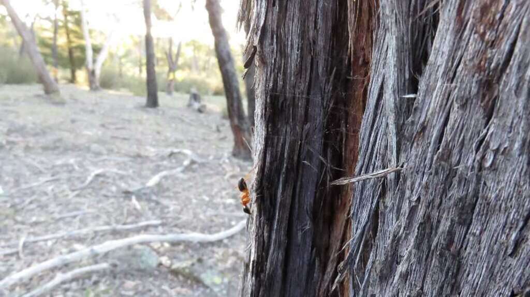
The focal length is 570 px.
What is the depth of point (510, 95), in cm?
110.3
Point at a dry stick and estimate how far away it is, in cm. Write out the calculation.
Pixel: (67, 278)
Endpoints: (22, 296), (107, 263)
Apparent span = √((107 - 22)² + (296 - 263)²) = 91 px
Actual span ≈ 35.0 cm
Depth = focal length × actual span / apparent span = 570 × 35.0 / 91 = 219.2 cm
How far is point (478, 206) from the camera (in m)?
1.141
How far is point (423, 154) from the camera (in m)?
1.168
